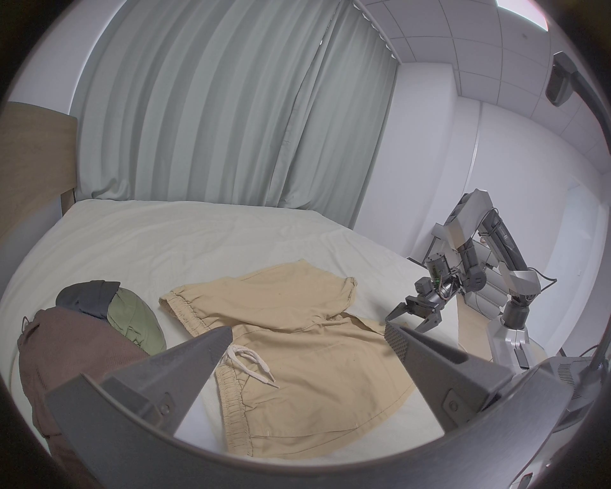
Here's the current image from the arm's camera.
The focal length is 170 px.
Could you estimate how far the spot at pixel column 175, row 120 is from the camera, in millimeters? 653 mm.
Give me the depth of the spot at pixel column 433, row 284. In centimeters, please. 34.6 cm.
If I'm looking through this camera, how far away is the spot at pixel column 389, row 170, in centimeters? 194.0 cm.
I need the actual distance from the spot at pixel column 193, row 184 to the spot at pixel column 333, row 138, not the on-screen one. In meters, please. 1.318 m.
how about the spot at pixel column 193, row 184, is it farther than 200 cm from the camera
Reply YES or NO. NO.
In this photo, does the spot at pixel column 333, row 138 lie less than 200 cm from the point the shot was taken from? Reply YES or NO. YES.
